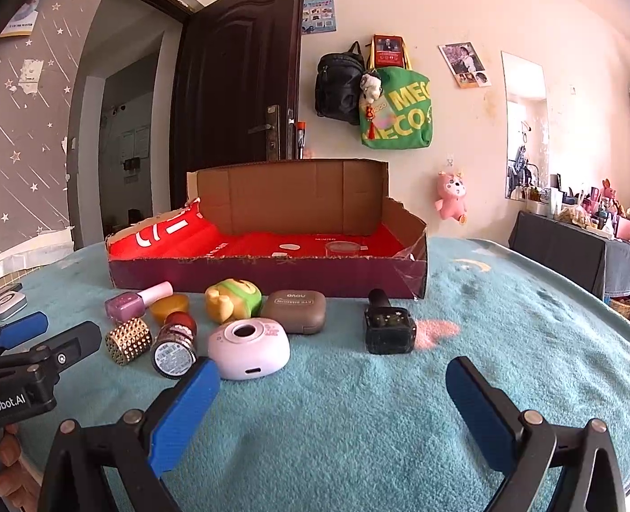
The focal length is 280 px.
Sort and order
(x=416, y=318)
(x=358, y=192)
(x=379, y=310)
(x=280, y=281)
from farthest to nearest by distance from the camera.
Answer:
(x=358, y=192) → (x=280, y=281) → (x=416, y=318) → (x=379, y=310)

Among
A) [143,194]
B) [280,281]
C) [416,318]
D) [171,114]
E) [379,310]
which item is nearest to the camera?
[379,310]

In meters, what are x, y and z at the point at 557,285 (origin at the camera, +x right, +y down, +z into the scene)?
(0.321, 0.031, 0.257)

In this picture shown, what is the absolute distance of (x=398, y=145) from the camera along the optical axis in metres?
1.098

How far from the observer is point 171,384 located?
0.136 m

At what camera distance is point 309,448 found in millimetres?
99

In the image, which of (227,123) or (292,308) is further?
(227,123)

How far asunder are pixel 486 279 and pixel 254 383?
291 mm

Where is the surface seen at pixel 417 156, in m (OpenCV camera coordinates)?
(0.482, -0.485, 1.192)

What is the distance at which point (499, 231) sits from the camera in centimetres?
121.3

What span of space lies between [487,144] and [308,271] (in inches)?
53.55

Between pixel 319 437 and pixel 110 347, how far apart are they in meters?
0.153

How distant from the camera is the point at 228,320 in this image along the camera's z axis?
0.646 feet

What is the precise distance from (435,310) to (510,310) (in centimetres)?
8.1

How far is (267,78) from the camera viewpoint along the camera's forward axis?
0.937 meters

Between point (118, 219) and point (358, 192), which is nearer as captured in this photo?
point (358, 192)

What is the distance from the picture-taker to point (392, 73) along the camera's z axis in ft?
3.115

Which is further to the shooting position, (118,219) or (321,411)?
(118,219)

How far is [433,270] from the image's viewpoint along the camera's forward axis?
1.068 ft

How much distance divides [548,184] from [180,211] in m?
1.676

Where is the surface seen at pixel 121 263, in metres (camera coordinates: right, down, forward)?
(-0.221, 0.003, 0.256)

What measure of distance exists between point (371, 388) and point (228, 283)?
13.1 cm

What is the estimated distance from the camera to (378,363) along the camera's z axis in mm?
157
